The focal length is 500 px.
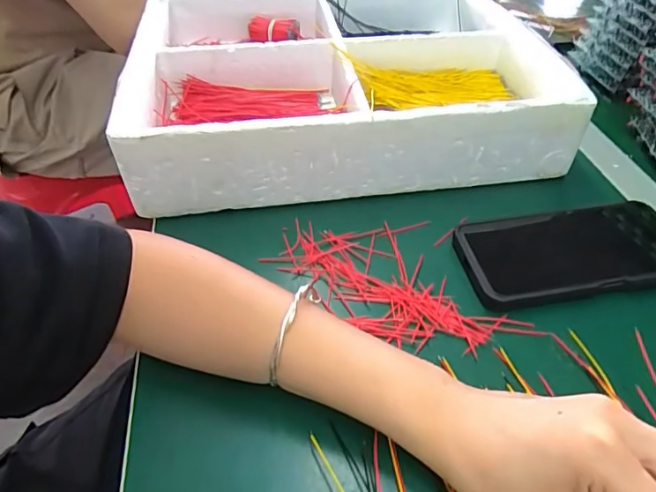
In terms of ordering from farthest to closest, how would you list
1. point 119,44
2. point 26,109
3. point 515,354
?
1. point 26,109
2. point 119,44
3. point 515,354

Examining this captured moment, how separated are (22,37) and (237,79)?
0.518m

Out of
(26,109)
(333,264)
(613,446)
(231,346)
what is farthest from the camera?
(26,109)

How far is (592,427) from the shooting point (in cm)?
20.1

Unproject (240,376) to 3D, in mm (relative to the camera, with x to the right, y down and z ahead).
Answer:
(-50, 74, 289)

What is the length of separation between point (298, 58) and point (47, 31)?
0.545m

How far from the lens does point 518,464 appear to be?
21.2 cm

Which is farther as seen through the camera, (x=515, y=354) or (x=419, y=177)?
(x=419, y=177)

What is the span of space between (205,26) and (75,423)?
0.450 metres

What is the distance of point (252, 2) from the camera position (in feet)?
1.916

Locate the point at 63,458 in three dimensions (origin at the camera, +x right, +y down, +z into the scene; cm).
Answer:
(-19.8, 15.9, 39.0)

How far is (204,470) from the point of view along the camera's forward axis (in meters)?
0.270

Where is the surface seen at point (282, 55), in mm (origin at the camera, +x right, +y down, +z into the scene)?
(-44, -187, 484)

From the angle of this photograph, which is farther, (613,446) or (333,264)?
(333,264)

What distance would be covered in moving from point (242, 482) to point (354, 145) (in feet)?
0.792

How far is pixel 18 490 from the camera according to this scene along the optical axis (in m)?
0.368

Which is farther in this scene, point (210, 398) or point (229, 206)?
point (229, 206)

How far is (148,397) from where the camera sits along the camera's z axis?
0.295m

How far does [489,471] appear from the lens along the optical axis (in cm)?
22.0

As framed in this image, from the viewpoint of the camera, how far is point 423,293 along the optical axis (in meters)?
0.343

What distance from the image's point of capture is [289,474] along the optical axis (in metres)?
0.264

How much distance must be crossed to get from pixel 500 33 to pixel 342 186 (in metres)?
0.243

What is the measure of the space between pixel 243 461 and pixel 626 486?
7.12 inches
